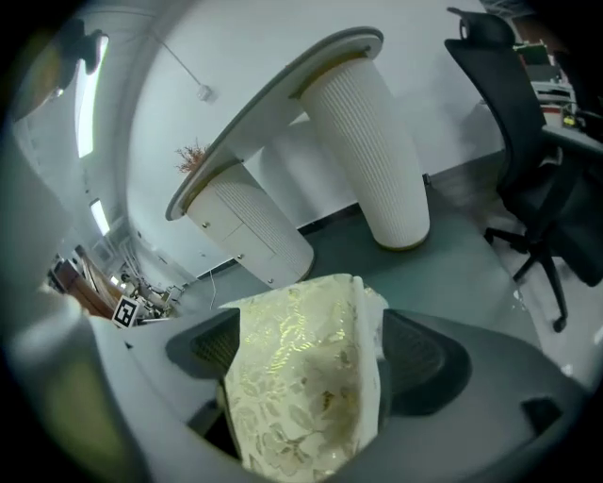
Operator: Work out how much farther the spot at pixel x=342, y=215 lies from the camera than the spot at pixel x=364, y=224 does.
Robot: The spot at pixel x=342, y=215 sits 6.7 inches further back.
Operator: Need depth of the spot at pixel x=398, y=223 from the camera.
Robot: Maybe 19.2 inches.
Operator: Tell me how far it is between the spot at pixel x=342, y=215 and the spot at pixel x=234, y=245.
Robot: 30.0 inches
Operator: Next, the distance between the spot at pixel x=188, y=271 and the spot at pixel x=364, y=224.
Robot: That's roughly 136.6 inches.
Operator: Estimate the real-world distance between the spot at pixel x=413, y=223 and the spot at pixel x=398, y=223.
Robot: They're about 2.5 inches apart.
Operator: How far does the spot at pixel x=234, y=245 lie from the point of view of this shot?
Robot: The depth is 25.1 inches.
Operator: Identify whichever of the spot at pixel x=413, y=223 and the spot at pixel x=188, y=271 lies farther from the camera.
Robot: It's the spot at pixel x=188, y=271.
